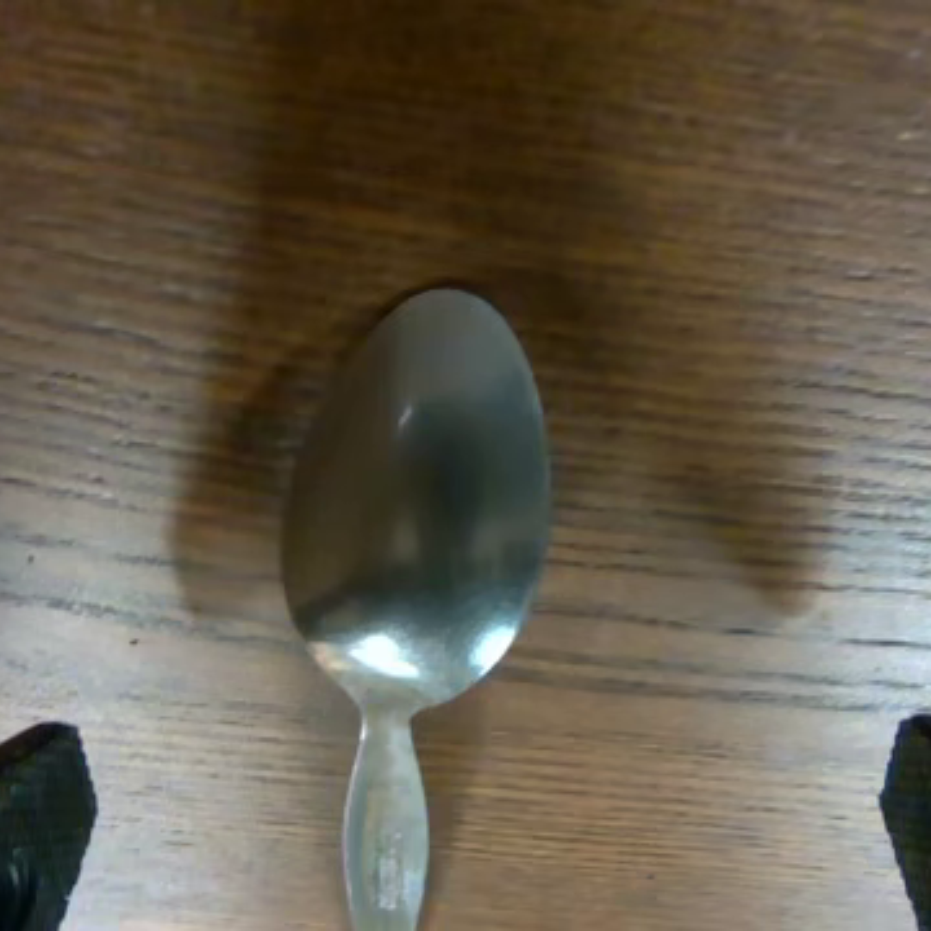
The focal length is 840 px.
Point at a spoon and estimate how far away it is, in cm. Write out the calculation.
Location: (420, 487)
Opposite edges: (283, 569), (507, 643)
Span in pixels = sqrt((507 - 283)^2 + (643 - 569)^2) = 236 px
True span ≈ 2.6 cm
Distance from the camera = focal length * true span / span in pixels = 840 * 2.6 / 236 = 9.3 cm
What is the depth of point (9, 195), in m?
0.083
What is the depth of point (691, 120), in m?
0.078
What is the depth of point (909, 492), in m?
0.096
